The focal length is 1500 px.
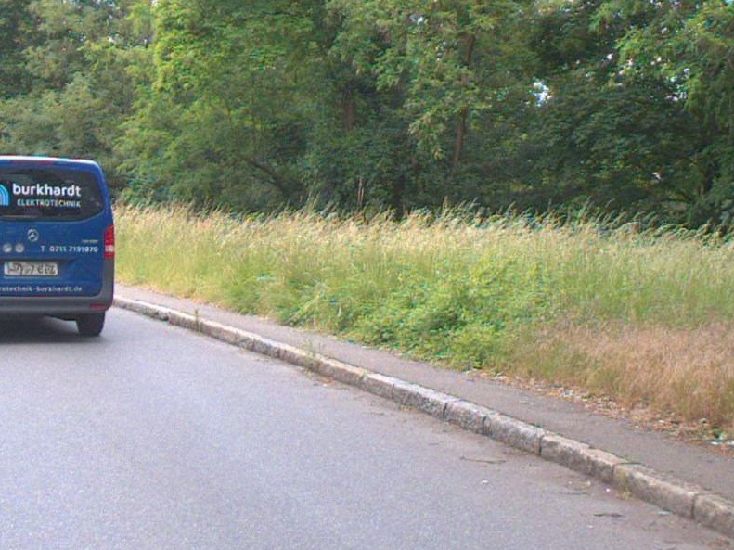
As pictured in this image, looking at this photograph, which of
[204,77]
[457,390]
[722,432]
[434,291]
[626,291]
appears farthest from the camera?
[204,77]

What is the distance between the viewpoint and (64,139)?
4232 centimetres

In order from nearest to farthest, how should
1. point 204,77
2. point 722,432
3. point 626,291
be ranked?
1. point 722,432
2. point 626,291
3. point 204,77

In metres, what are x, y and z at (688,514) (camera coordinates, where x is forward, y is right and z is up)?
(7.70, 1.60, -1.14)

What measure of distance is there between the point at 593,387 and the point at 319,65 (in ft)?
66.7

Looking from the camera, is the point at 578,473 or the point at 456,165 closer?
the point at 578,473

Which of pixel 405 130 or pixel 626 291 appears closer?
pixel 626 291

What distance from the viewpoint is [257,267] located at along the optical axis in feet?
65.6

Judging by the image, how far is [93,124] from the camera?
139 feet

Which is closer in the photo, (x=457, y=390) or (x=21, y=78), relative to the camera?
(x=457, y=390)

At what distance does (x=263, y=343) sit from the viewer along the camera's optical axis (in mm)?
15112

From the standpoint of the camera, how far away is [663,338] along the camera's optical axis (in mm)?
11105

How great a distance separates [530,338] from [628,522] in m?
5.48

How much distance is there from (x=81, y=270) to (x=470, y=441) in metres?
6.24

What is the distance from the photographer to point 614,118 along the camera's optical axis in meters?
28.1

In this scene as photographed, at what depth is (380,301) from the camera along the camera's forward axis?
625 inches

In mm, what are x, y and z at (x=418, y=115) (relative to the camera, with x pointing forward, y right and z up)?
(32018, 1092, 3253)

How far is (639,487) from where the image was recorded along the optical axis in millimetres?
8160

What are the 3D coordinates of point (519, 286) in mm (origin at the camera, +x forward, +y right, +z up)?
(14709, 1476, -98)

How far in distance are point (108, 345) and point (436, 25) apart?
19.5m

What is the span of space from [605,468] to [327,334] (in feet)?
27.5

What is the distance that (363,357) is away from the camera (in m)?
14.0

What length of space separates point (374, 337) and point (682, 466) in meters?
7.32
